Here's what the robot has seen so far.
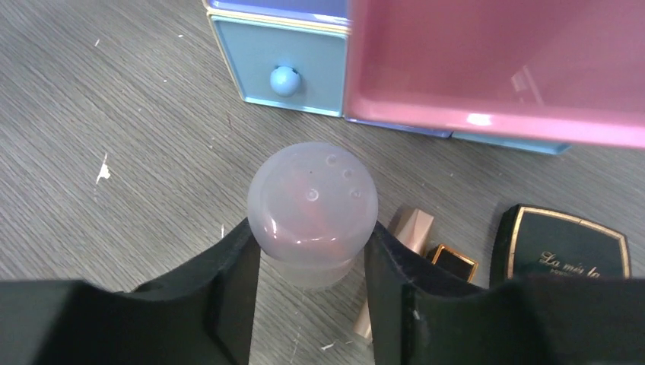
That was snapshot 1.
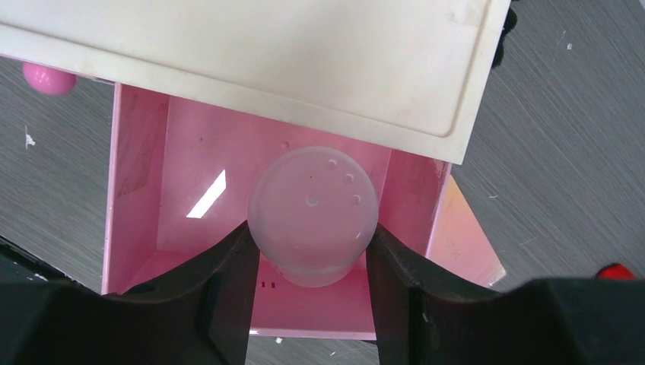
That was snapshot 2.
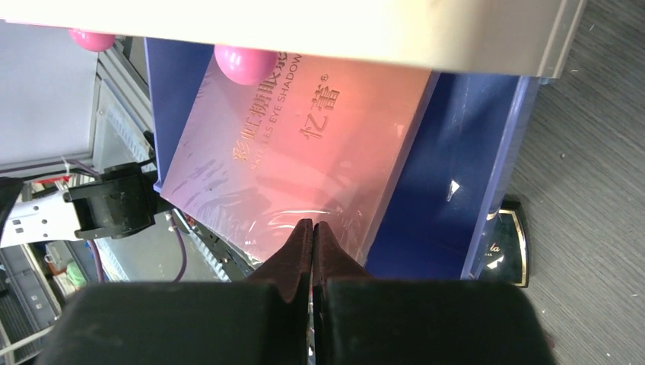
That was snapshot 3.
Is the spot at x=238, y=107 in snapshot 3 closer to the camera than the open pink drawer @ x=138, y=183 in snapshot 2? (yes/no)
No.
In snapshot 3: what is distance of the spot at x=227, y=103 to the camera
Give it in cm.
20.0
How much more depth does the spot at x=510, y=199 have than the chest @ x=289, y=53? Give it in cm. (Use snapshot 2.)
31.2
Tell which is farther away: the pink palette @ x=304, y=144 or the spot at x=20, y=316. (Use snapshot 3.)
spot at x=20, y=316
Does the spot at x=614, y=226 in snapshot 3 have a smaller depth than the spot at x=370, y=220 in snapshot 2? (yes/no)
No.
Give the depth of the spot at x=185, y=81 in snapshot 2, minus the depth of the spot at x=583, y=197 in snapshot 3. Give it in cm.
-9.5
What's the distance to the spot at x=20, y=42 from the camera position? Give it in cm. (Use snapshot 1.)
27.2
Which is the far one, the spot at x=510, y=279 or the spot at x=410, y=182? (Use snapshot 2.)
spot at x=510, y=279
